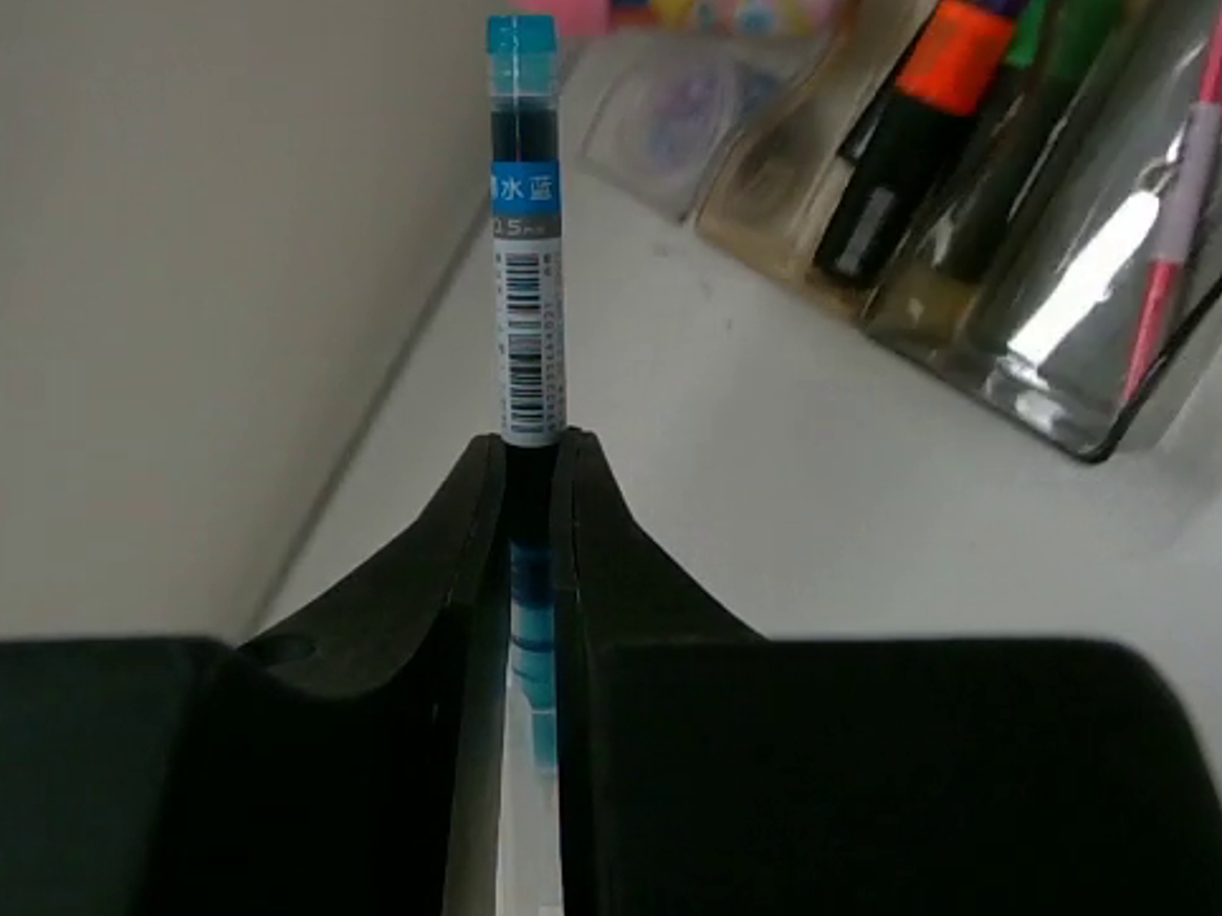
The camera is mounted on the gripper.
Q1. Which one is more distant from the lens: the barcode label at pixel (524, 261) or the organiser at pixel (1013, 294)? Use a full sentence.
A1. Of the barcode label at pixel (524, 261) and the organiser at pixel (1013, 294), the more remote from the camera is the organiser.

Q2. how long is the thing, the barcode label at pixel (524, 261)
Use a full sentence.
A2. End to end, the barcode label at pixel (524, 261) spans about 28 millimeters.

